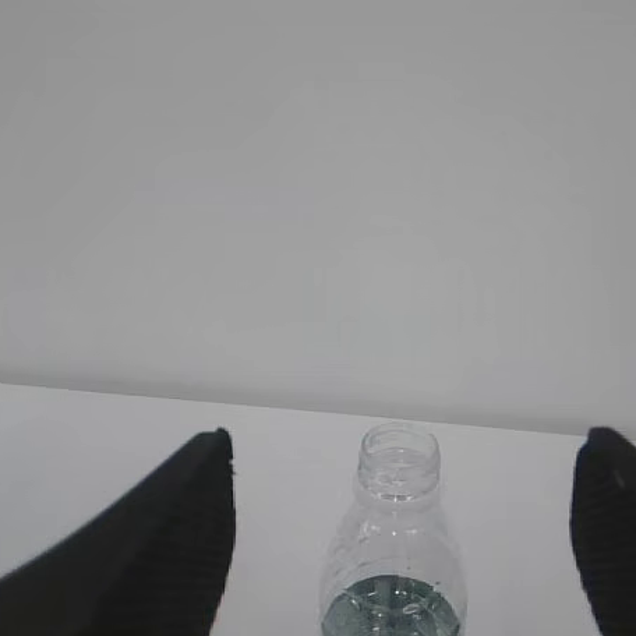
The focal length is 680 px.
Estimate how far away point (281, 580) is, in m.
0.40
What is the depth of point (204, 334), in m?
0.56
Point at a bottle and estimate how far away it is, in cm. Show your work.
Location: (394, 558)
Endpoints: (331, 546), (456, 546)
Size in pixels = 456 - 331 = 125 px
True size ≈ 4.8 cm
Depth = focal length · true size / size in pixels = 680 · 4.8 / 125 = 26.1 cm
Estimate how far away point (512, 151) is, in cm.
46.5
